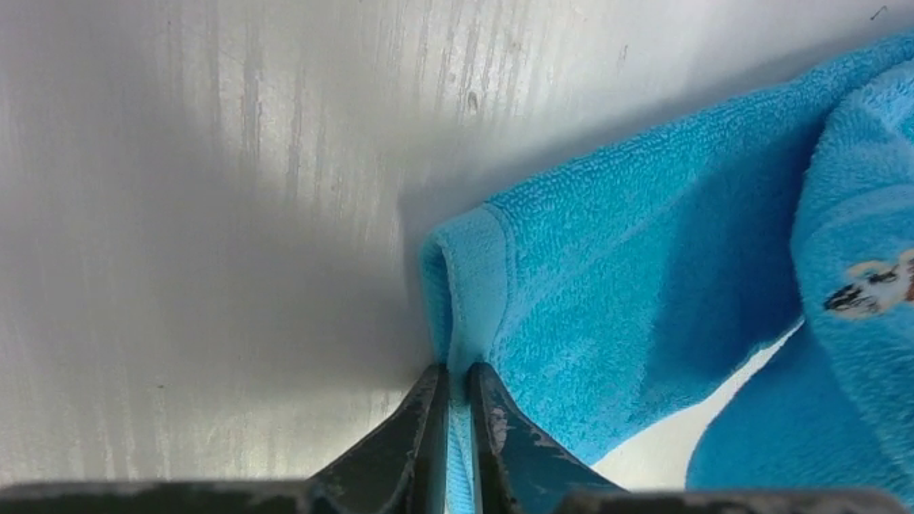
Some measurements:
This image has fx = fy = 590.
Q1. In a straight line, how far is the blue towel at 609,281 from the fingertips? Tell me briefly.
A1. 4.9 cm away.

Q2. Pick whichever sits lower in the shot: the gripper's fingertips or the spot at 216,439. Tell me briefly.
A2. In the shot, the spot at 216,439 appears lower than the gripper's fingertips.

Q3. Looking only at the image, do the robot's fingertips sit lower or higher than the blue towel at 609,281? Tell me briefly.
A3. The robot's fingertips are lower in the image.

